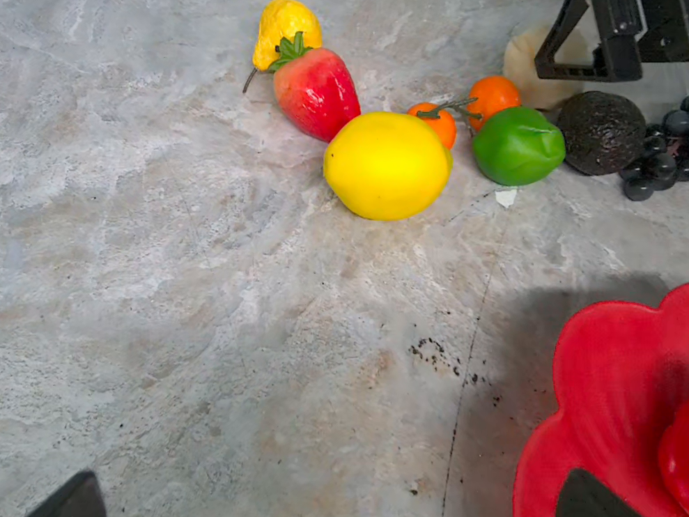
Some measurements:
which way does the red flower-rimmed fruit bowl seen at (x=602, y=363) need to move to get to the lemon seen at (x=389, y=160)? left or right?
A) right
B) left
B)

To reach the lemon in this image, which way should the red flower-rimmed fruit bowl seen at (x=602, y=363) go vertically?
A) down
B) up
B)

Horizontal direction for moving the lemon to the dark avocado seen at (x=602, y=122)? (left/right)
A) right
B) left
A)

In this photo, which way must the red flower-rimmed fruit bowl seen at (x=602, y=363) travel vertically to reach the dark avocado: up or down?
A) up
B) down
A)

